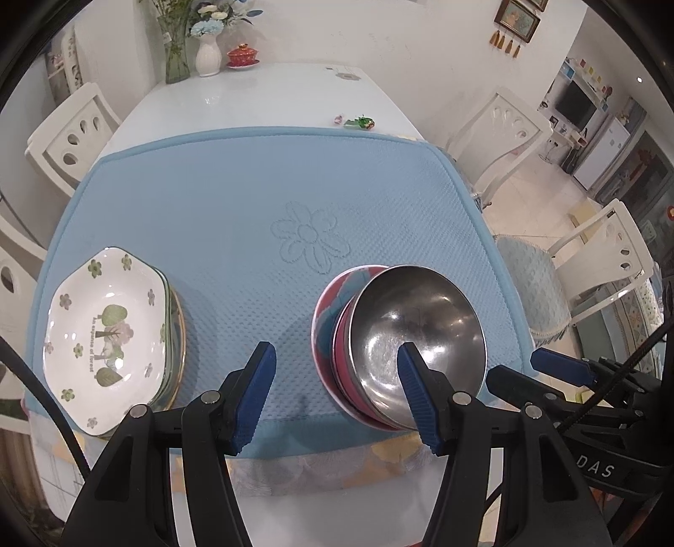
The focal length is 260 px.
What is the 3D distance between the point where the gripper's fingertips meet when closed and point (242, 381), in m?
0.06

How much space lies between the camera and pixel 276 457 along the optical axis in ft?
0.62

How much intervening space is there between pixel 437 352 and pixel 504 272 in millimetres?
236

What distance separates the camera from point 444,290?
189 millimetres

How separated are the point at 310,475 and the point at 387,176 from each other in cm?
41.5

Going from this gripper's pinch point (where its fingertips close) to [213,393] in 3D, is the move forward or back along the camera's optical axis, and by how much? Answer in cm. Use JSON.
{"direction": "back", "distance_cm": 5.6}

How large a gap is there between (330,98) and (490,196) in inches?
30.88

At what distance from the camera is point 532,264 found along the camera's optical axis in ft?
2.66

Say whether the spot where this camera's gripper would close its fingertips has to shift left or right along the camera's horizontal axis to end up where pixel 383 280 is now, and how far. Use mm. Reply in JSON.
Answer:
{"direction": "right", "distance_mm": 34}

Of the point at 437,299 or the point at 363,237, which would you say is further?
the point at 363,237

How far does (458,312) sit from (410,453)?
5.99 inches

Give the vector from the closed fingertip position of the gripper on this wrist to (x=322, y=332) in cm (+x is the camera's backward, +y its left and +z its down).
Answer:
(-4.8, 0.8, 0.2)

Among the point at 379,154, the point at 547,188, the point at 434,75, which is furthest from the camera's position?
the point at 547,188

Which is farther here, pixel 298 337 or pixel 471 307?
pixel 298 337

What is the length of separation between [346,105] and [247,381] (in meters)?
0.64

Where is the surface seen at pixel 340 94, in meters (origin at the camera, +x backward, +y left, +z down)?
(-0.564, -0.016, -0.501)

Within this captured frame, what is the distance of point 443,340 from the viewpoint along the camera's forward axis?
18.9 centimetres

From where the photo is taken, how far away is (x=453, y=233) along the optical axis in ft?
1.16

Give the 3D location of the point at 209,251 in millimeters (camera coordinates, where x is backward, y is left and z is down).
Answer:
(-274, 144, -34)

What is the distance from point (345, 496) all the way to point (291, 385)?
128mm

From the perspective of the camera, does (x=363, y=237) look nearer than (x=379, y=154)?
Yes

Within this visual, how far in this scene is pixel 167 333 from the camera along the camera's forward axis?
0.596ft

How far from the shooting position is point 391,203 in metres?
0.36

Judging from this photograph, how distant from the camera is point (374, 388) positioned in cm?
17.0

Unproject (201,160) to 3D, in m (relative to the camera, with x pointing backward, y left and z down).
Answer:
(-0.345, 0.213, -0.193)

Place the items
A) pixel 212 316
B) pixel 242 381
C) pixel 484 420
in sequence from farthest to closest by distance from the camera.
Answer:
pixel 212 316 > pixel 242 381 > pixel 484 420

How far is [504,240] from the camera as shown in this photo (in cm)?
83.5
